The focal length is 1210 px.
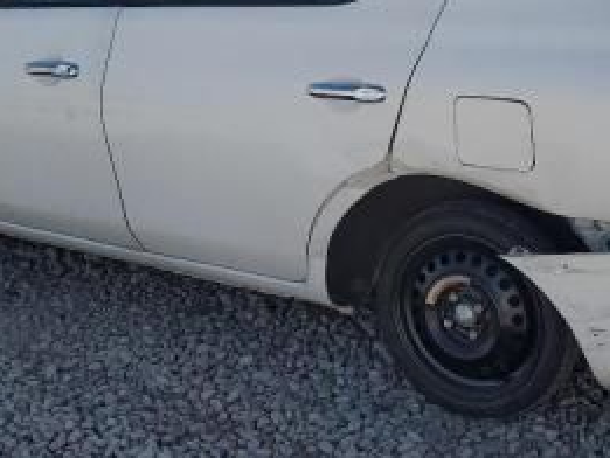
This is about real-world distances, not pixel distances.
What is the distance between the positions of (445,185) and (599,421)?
790 millimetres

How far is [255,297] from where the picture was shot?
169 inches

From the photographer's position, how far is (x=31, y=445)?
11.5 ft

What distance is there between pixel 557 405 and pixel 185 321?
137 centimetres

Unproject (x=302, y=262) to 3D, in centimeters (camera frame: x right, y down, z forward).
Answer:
(0, 10, 352)

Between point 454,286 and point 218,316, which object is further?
point 218,316

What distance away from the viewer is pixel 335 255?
11.4 feet

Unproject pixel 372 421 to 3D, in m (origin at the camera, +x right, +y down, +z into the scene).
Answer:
(0.19, 0.54, 3.47)

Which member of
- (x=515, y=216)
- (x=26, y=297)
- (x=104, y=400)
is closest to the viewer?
(x=515, y=216)

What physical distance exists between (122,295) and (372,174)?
1.51 metres

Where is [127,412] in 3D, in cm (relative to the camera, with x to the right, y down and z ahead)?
(-52, 53, 364)

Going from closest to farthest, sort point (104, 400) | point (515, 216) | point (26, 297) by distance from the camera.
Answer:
point (515, 216), point (104, 400), point (26, 297)

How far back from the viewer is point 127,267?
4.67m

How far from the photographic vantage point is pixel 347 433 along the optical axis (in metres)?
3.42

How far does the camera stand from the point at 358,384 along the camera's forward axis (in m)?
3.67

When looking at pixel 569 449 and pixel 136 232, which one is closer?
pixel 569 449

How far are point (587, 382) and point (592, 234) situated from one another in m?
0.71

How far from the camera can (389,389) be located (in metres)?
3.63

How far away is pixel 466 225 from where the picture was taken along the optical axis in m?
3.13

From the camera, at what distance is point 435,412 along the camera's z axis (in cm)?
346

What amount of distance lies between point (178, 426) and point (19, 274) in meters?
1.43

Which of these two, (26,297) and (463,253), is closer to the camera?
(463,253)

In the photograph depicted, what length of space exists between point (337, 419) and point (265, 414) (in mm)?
217
